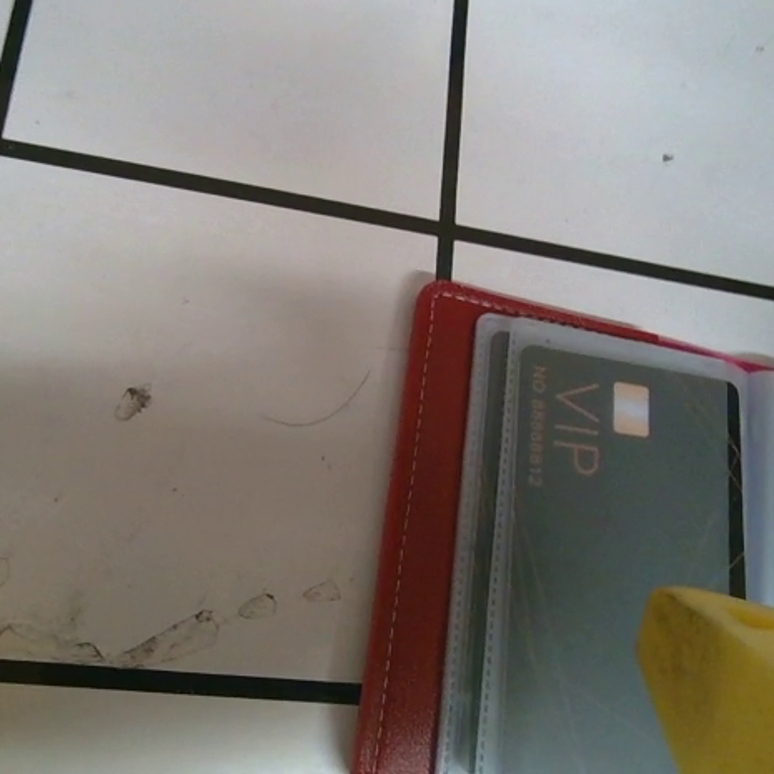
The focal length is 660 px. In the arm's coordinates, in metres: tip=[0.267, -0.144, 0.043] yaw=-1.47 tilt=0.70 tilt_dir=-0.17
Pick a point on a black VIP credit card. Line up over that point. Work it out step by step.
Black VIP credit card: at (630, 470)
Going straight down, the gripper lands at: (273, 591)
Gap right in the picture: about 0.073 m
Gap up in the picture: about 0.024 m
Picture right, in the arm's axes = (cos(yaw), sin(yaw)) = (cos(-1.47), sin(-1.47)) = (0.101, -0.995)
Picture up, in the arm's axes = (-sin(yaw), cos(yaw)) = (0.995, 0.101)
Move = gap right * picture right + gap up * picture up = 0.073 * (0.101, -0.995) + 0.024 * (0.995, 0.101) = (0.031, -0.070) m
Goal = tip + move = (0.267, -0.144) + (0.031, -0.070) = (0.298, -0.214) m
Distance to move = sqrt(0.031^2 + (-0.070)^2) = 0.077 m
Already lined up (within 0.02 m)? 0.077 >= 0.02, so no
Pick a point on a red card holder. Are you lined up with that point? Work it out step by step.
Red card holder: at (406, 640)
Going straight down, the gripper lands at: (273, 591)
Gap right in the picture: about 0.025 m
Gap up in the picture: about -0.010 m
Picture right, in the arm's axes = (cos(yaw), sin(yaw)) = (cos(-1.47), sin(-1.47)) = (0.101, -0.995)
Picture up, in the arm's axes = (-sin(yaw), cos(yaw)) = (0.995, 0.101)
Move = gap right * picture right + gap up * picture up = 0.025 * (0.101, -0.995) + (-0.010) * (0.995, 0.101) = (-0.007, -0.026) m
Goal = tip + move = (0.267, -0.144) + (-0.007, -0.026) = (0.260, -0.170) m
Distance to move = sqrt((-0.007)^2 + (-0.026)^2) = 0.027 m
Lined up (within 0.02 m)? 0.027 >= 0.02, so no
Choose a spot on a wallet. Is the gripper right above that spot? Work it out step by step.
Wallet: at (588, 461)
Going straight down, the gripper lands at: (273, 591)
Gap right in the picture: about 0.063 m
Gap up in the picture: about 0.025 m
Picture right, in the arm's axes = (cos(yaw), sin(yaw)) = (cos(-1.47), sin(-1.47)) = (0.101, -0.995)
Picture up, in the arm's axes = (-sin(yaw), cos(yaw)) = (0.995, 0.101)
Move = gap right * picture right + gap up * picture up = 0.063 * (0.101, -0.995) + 0.025 * (0.995, 0.101) = (0.031, -0.060) m
Goal = tip + move = (0.267, -0.144) + (0.031, -0.060) = (0.298, -0.204) m
Distance to move = sqrt(0.031^2 + (-0.060)^2) = 0.068 m
Lined up (within 0.02 m)? 0.068 >= 0.02, so no
